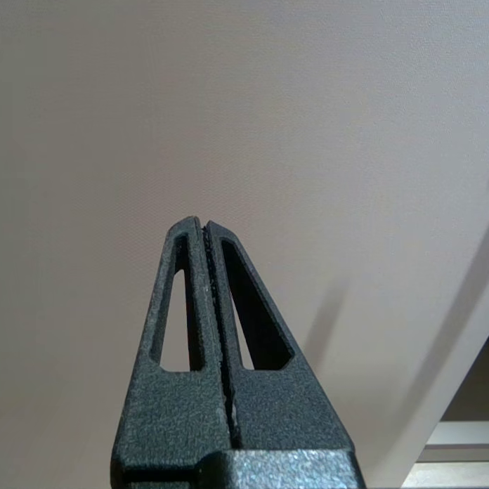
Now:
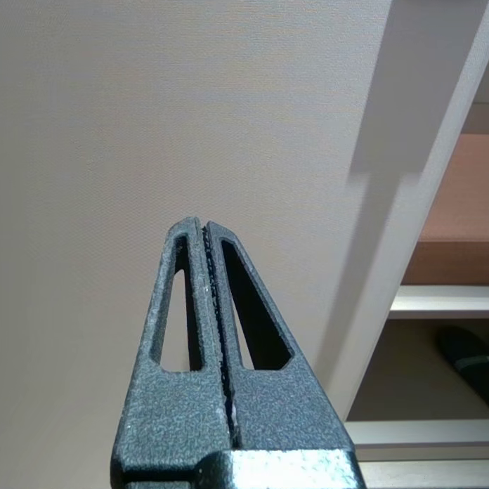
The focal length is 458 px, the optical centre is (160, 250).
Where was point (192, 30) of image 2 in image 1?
[364, 34]
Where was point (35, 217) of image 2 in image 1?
[176, 219]
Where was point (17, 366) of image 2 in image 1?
[130, 367]
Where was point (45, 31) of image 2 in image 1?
[220, 35]
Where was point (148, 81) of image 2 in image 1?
[312, 84]
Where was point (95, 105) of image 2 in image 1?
[255, 109]
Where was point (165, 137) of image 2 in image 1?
[318, 140]
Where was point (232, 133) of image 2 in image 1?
[384, 136]
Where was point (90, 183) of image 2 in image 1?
[237, 186]
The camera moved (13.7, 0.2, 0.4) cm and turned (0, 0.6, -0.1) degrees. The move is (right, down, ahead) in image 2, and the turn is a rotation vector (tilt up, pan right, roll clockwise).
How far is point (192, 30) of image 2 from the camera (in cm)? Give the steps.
Match in image 1: (364, 34)
Lens distortion: small
Without the rotation = (364, 34) rotated by (0, -0.6, 0.1) degrees = (359, 35)
Shift in x = 359 - 192 = 167 px
Pixels from centre = 359 - 160 = 199 px
Depth = (focal length * move right - pixels from centre * move ahead) / shift = (458 * 13.7 - 199 * 0.4) / 167 = (6274.6 - 79.6) / 167 = 6195 / 167 = 37.1 cm
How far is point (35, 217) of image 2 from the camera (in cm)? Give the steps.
Match in image 1: (176, 219)
Lens distortion: small
Without the rotation = (176, 219) rotated by (0, -0.6, 0.1) degrees = (171, 219)
Shift in x = 171 - 35 = 136 px
Pixels from centre = 171 - 160 = 11 px
Depth = (focal length * move right - pixels from centre * move ahead) / shift = (458 * 13.7 - 11 * 0.4) / 136 = (6274.6 - 4.4) / 136 = 6270.2 / 136 = 46.1 cm
